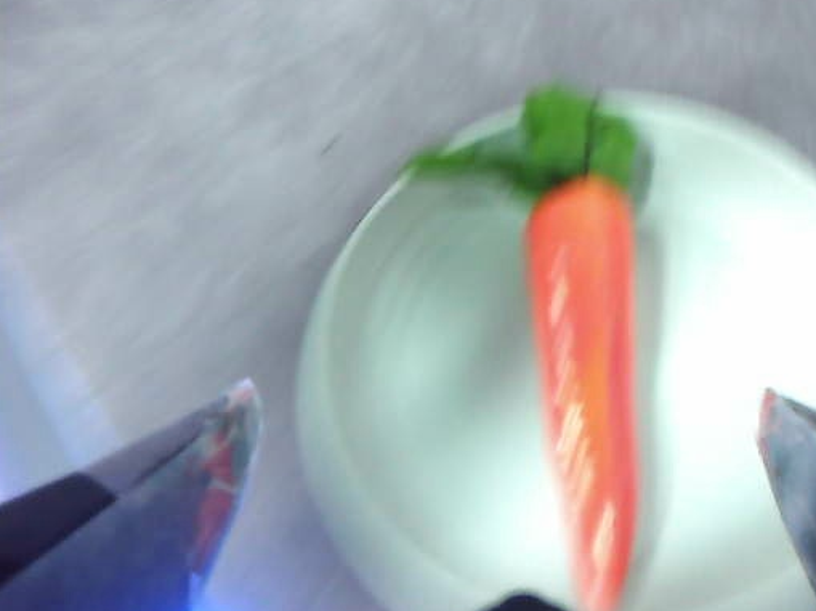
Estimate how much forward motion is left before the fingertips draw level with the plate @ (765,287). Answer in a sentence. Along where the gripper points, the separation between its tips and the plate @ (765,287) is 127 millimetres.
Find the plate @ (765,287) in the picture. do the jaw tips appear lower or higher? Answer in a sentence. In the picture, the jaw tips appear lower than the plate @ (765,287).
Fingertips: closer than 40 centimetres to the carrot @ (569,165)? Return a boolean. true
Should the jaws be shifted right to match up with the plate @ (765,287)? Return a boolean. true
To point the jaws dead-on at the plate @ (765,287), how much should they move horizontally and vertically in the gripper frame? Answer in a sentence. The sideways and vertical offset from the gripper's axis to the plate @ (765,287) is 92 millimetres to the right and 29 millimetres down.
